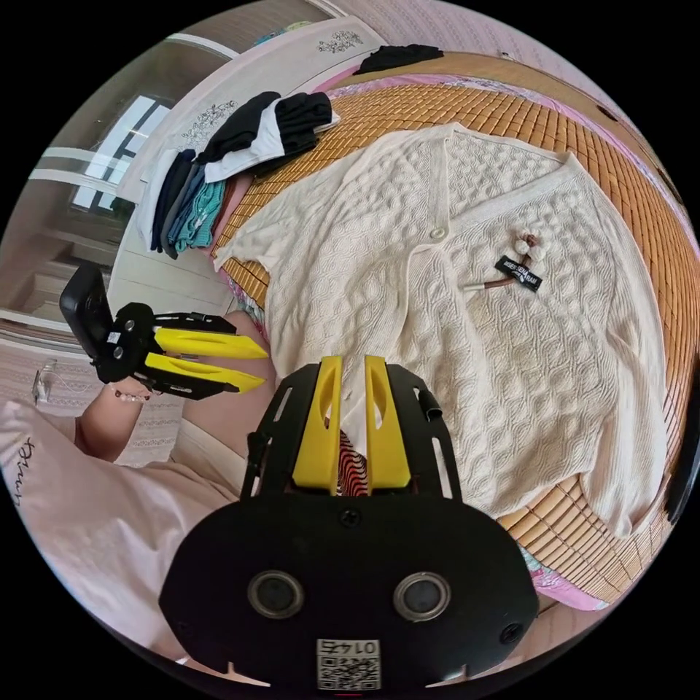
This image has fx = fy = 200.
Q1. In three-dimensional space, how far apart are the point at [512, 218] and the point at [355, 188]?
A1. Measured point to point, the point at [512, 218] and the point at [355, 188] are 23.5 centimeters apart.

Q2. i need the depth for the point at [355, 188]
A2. The point at [355, 188] has a depth from the camera of 26.2 centimeters.

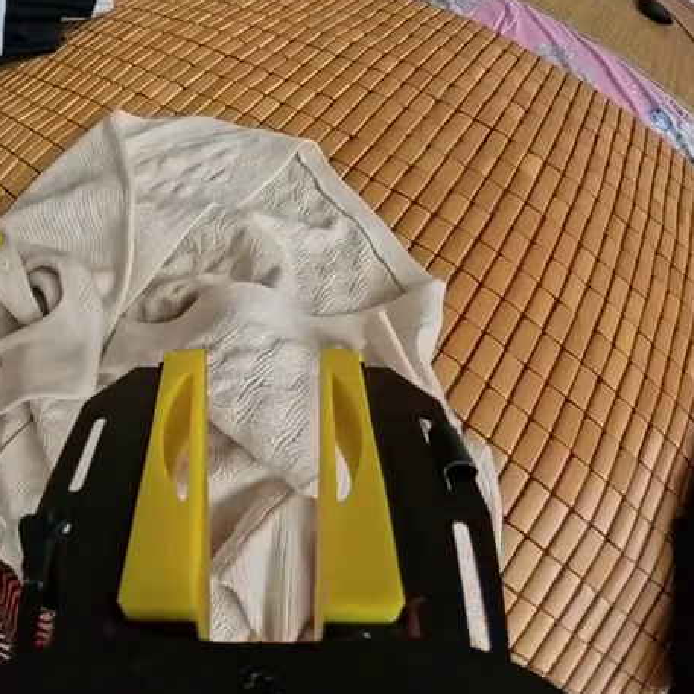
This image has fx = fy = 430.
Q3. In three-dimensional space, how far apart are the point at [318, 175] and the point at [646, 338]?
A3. Measured point to point, the point at [318, 175] and the point at [646, 338] are 36.8 centimeters apart.

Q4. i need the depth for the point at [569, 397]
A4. The point at [569, 397] has a depth from the camera of 35.4 centimeters.

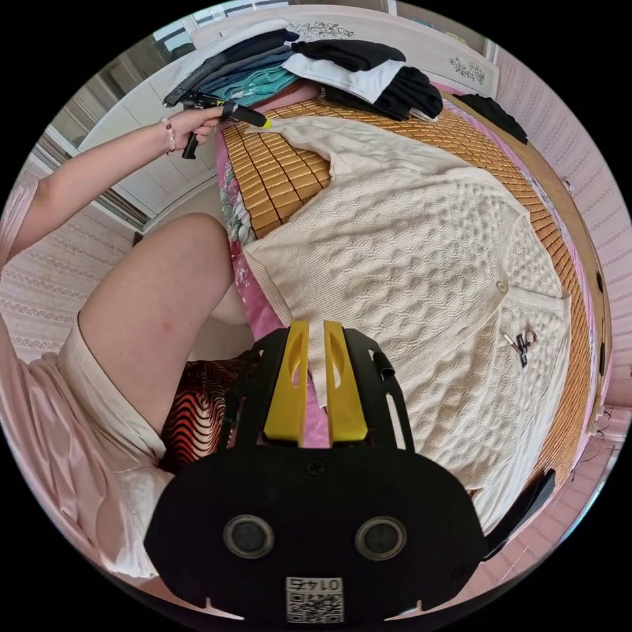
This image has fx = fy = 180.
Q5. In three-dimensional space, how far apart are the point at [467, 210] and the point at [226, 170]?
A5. Measured point to point, the point at [467, 210] and the point at [226, 170] are 44.0 centimeters apart.

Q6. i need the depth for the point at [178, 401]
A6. The point at [178, 401] has a depth from the camera of 22.9 centimeters.

